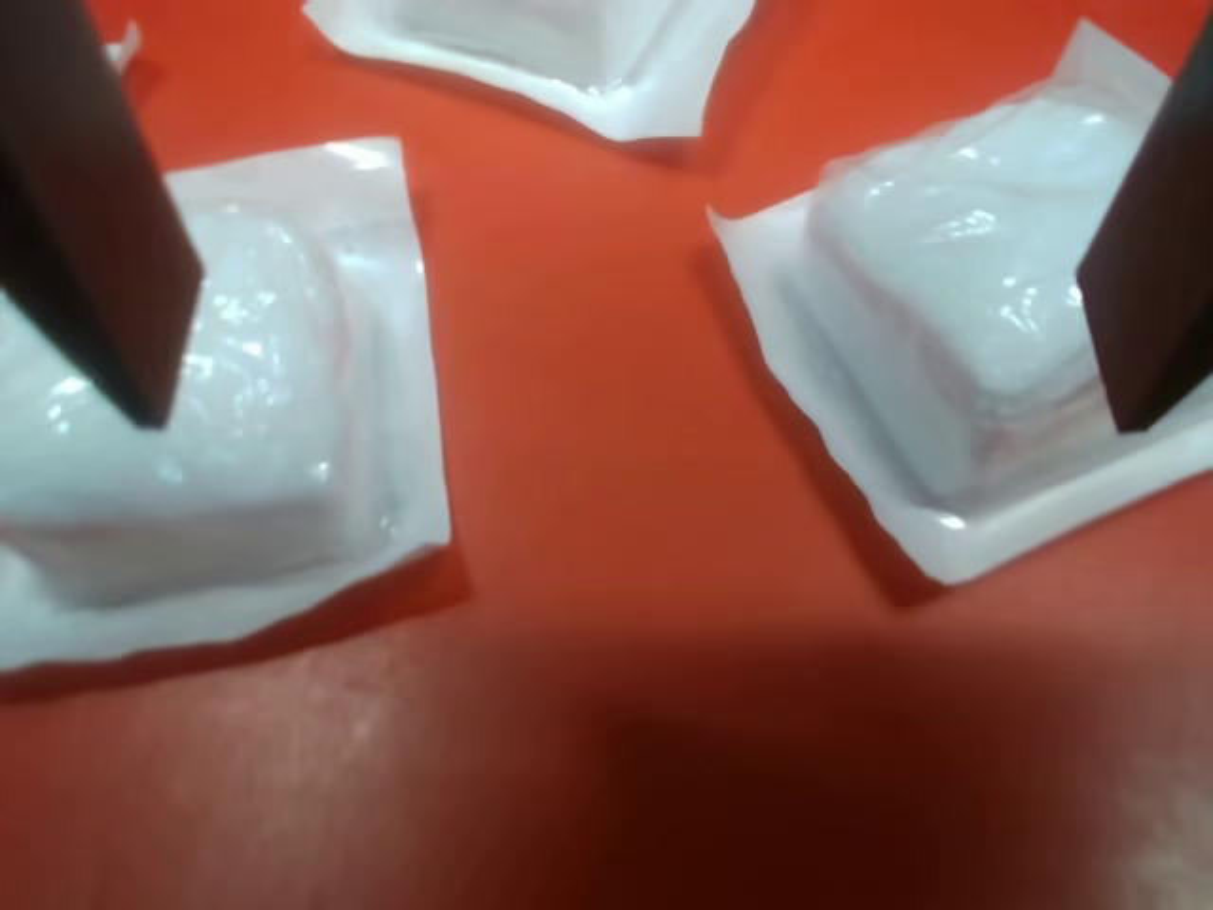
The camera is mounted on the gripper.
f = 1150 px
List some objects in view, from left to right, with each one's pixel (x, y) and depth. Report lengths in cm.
1. white sealed plastic package: [298, 459], 15.8 cm
2. white sealed plastic package: [622, 69], 21.4 cm
3. white sealed plastic package: [922, 306], 15.6 cm

